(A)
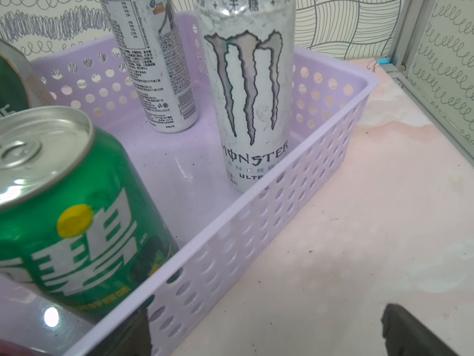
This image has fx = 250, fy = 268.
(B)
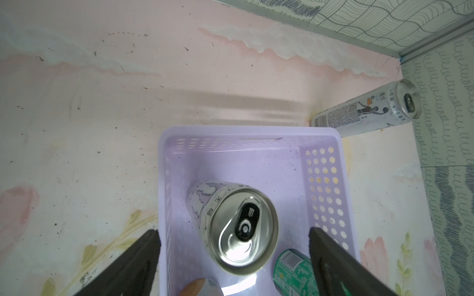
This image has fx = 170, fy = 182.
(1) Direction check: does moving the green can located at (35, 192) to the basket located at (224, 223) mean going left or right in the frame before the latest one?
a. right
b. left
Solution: a
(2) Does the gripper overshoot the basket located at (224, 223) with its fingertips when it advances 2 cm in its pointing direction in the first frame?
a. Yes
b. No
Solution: b
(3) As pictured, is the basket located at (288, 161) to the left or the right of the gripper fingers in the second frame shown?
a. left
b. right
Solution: b
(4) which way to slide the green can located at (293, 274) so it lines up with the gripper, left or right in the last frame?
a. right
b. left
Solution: b
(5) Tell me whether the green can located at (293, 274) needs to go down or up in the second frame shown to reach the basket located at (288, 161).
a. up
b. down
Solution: a
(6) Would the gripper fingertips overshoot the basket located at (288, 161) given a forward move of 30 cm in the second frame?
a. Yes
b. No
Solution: a
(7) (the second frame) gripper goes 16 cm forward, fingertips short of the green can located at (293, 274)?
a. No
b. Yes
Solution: a
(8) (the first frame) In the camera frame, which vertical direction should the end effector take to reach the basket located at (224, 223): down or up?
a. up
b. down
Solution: a
